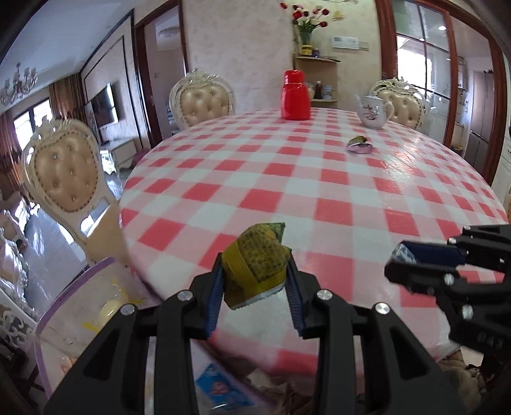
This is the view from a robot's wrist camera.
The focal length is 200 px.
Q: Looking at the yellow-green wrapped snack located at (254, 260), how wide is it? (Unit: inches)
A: ~1.4in
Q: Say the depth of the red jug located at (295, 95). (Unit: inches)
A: ~28.9in
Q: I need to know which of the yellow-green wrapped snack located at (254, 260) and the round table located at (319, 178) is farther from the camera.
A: the round table
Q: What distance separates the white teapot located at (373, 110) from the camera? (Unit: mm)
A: ~649mm
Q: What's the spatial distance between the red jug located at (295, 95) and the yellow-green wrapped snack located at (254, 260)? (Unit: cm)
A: ~83.5cm
